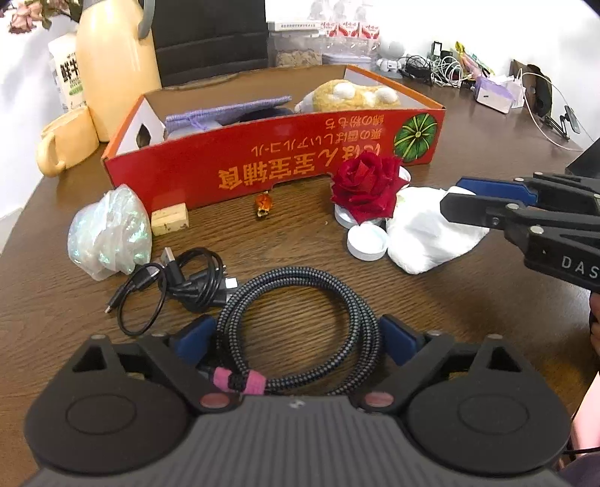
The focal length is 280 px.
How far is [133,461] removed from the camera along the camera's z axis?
0.03 meters

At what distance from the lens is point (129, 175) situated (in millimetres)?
183

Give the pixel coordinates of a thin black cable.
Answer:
(180, 281)

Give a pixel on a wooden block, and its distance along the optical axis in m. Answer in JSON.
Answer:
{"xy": [170, 224], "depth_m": 0.207}

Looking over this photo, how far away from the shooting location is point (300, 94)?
0.40 metres

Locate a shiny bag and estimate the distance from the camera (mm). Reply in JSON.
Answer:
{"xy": [109, 236], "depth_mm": 149}

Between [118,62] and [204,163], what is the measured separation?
0.30m

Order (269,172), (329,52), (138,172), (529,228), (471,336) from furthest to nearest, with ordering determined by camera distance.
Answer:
1. (329,52)
2. (269,172)
3. (138,172)
4. (471,336)
5. (529,228)

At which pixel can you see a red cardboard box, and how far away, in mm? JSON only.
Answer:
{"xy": [263, 169], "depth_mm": 226}

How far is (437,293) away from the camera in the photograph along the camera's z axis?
174 mm

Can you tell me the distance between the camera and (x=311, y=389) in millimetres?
129

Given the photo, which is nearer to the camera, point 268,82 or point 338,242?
point 338,242

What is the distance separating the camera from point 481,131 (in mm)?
399

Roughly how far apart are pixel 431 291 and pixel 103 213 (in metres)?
0.23

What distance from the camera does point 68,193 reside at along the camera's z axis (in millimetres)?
275

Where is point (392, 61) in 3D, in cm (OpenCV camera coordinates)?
(26.2, -52.5, 61.8)

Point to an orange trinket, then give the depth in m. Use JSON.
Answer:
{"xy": [263, 204], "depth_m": 0.215}

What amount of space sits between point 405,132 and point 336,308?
0.623 ft

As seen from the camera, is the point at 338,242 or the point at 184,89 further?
the point at 184,89

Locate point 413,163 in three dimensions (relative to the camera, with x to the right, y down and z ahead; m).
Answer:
(0.127, -0.096, 0.282)

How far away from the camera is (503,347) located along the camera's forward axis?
73mm

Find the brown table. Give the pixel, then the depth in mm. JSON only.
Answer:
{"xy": [469, 300], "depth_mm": 168}
